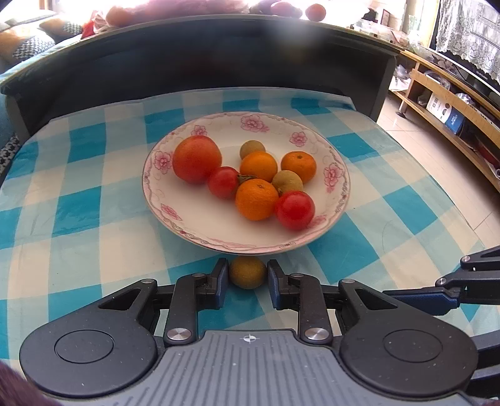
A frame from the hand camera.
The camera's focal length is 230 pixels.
To bring the red tomato at pixel (294, 209) to the flowered white plate at pixel (209, 221), should the robot move it toward the left or the right side of the image?
(A) left (B) right
-> A
In image coordinates, is the small tan round fruit at pixel (285, 181) located right or left of the flowered white plate at pixel (209, 221)?
(A) right (B) left
-> A
Down or up: in the picture, where is the small tan-green round fruit at pixel (247, 271) compared with the small tan round fruit at pixel (285, 181)?
(A) up (B) down
-> B
